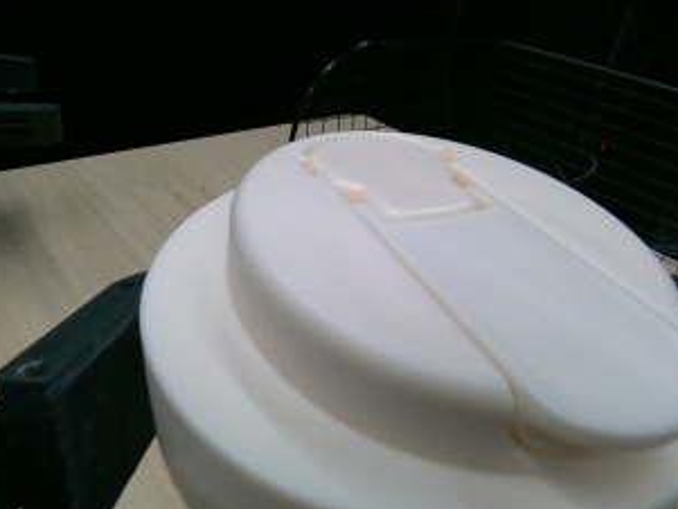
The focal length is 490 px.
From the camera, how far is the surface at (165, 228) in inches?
16.0
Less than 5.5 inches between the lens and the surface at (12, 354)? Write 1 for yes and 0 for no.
0
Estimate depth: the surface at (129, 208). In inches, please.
16.9
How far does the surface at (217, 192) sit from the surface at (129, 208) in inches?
3.1
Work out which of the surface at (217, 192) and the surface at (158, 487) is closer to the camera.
surface at (158, 487)
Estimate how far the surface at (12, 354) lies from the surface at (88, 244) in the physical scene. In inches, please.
4.6
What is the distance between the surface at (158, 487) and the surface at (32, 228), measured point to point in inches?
10.1
